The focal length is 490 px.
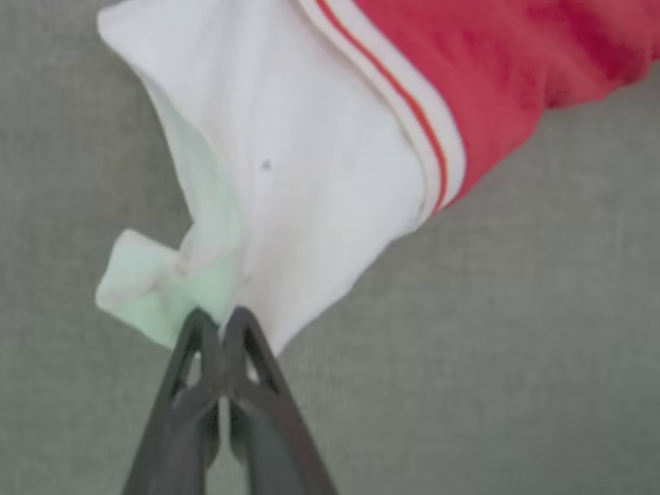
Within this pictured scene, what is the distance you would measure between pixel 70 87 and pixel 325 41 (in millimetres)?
86

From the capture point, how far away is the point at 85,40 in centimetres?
15.2

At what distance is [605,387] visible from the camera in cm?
21.2

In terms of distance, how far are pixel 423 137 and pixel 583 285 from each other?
0.306ft

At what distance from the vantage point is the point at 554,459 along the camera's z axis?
20.7cm

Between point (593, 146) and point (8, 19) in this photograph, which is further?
point (593, 146)

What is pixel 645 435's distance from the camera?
219 mm

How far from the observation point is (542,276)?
0.20 meters

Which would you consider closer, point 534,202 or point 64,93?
point 64,93

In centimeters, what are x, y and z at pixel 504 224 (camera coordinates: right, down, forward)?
(6.3, -0.8, 19.6)

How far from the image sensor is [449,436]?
0.19 m

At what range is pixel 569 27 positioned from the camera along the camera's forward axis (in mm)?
190

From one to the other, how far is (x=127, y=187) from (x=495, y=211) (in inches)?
5.25

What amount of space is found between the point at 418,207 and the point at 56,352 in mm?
129

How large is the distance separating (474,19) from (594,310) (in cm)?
11.9

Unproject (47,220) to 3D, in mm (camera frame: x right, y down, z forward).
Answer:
(-92, -9, 145)

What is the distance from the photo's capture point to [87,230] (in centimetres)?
14.9

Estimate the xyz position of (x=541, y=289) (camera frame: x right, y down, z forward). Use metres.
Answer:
(0.077, 0.016, 0.202)

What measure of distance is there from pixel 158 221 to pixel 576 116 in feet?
0.53

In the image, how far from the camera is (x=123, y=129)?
154 mm
